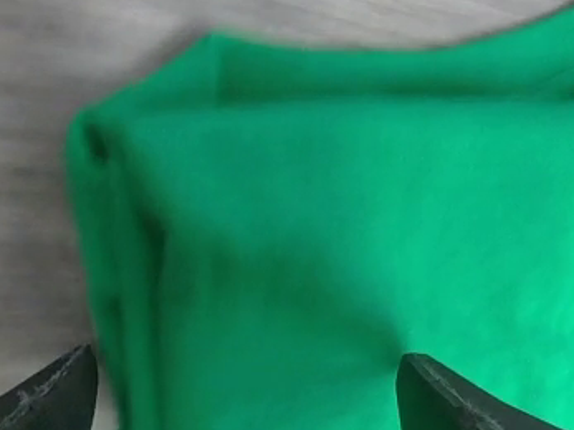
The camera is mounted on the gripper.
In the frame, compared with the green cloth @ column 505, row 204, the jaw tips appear lower.
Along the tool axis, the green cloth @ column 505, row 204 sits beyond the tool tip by 3.6 cm.
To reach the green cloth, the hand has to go right.
